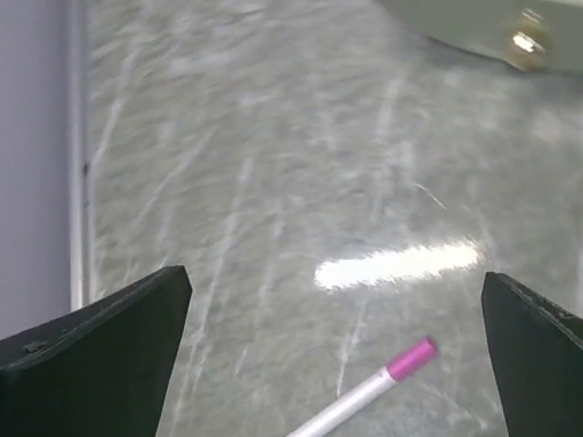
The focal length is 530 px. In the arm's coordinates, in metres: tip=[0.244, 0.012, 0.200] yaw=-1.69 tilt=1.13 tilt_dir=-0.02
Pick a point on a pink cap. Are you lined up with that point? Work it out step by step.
Pink cap: at (411, 359)
Going straight down, the gripper lands at: (414, 318)
Offset right in the image ≈ -0.001 m
Offset up in the image ≈ -0.024 m
Image right, in the arm's axes = (cos(yaw), sin(yaw)) = (cos(-1.69), sin(-1.69)) = (-0.119, -0.993)
Image up, in the arm's axes = (-sin(yaw), cos(yaw)) = (0.993, -0.119)
Move = offset right × image right + offset up × image up = -0.001 × (-0.119, -0.993) + (-0.024) × (0.993, -0.119) = (-0.024, 0.004) m
New position = tip + move = (0.244, 0.012) + (-0.024, 0.004) = (0.220, 0.016) m
Distance to move = √((-0.024)² + 0.004²) = 0.024 m
Lined up (within 0.02 m)? 0.024 ≥ 0.02, so no
